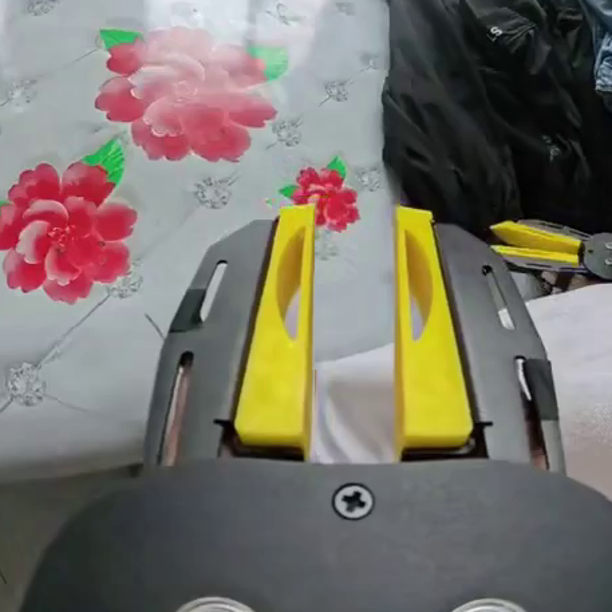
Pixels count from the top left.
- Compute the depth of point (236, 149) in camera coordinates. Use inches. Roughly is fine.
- 12 in
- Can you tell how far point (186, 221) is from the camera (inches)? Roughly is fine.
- 11 in
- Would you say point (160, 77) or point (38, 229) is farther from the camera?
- Point (160, 77)
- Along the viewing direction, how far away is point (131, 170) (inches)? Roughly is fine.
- 11 in
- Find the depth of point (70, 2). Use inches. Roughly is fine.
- 11 in
